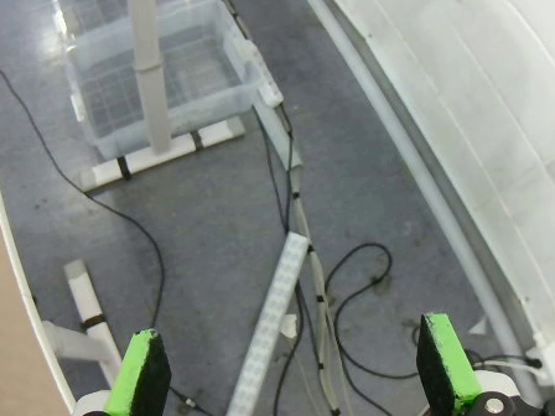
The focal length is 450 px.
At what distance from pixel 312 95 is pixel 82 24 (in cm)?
85.4

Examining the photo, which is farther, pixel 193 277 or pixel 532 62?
pixel 193 277

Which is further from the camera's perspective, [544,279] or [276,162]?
[276,162]

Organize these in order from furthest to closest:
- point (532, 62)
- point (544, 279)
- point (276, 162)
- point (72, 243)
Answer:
point (276, 162) → point (72, 243) → point (544, 279) → point (532, 62)

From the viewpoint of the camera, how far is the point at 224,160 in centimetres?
132.6

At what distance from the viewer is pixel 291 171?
4.386 ft

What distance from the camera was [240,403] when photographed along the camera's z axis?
1.09 m

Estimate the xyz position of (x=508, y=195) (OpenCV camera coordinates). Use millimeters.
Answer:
(623, -38, 1112)

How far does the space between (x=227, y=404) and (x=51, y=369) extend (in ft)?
2.97

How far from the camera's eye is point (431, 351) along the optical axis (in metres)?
0.12

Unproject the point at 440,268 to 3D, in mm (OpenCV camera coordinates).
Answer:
(491, 182, 1297)

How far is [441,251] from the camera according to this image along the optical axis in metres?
1.32

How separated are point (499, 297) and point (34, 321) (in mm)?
1296

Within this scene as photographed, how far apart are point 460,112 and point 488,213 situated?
12.11 inches

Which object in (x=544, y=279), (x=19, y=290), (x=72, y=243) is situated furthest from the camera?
(x=72, y=243)

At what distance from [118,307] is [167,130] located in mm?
488

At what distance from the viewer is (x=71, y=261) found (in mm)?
1169

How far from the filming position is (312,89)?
1.45 m

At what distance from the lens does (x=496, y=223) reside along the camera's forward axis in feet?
3.93

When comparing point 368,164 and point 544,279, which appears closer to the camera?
point 544,279

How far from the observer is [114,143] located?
1.18m

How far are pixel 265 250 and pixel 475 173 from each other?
25.19 inches

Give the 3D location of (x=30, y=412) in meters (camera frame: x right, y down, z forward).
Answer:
(-0.182, 0.145, 0.269)
